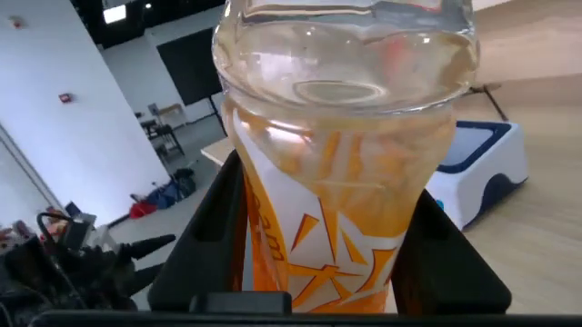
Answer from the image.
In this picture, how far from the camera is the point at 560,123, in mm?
Close to 395 millimetres.

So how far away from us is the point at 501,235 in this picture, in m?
Depth: 0.273 metres.

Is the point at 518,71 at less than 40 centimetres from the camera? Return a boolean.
False

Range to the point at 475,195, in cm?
I'd estimate 28.4 centimetres.

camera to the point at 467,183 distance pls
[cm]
Approximately 27.7 centimetres.

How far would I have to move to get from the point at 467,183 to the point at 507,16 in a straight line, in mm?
It's about 471 millimetres.

